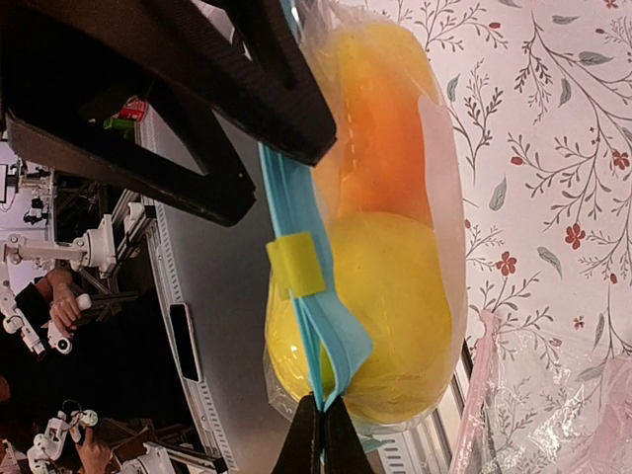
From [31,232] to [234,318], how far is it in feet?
11.969

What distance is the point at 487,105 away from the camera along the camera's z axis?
0.837 ft

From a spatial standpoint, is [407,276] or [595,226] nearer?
[407,276]

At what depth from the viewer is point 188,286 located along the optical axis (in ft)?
1.890

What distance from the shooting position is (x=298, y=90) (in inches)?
2.78

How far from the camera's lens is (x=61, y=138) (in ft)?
0.225

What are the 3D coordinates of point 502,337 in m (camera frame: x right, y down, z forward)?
(0.158, 0.087, 0.250)

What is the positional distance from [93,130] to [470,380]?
314mm

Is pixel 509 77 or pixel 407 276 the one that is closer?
pixel 407 276

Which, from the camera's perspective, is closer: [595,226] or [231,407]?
[595,226]

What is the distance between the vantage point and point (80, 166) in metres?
0.077

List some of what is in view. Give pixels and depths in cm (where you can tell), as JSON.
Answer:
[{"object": "small yellow slider", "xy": [294, 265], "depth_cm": 7.3}, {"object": "light blue zipper", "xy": [331, 326], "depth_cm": 7.6}, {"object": "small clear zip-top bag", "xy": [444, 178]}, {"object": "rounded bright yellow fruit", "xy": [395, 297], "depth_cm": 9.5}, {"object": "longer orange-yellow fruit", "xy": [380, 129], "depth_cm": 10.5}]

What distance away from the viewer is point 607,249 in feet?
0.635

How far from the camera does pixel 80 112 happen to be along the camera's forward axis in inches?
2.97

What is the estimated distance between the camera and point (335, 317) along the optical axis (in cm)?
7.8

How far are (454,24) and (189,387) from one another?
727 millimetres

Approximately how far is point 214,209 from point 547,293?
0.258 metres

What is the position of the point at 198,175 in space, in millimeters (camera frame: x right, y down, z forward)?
(-34, -17, 92)
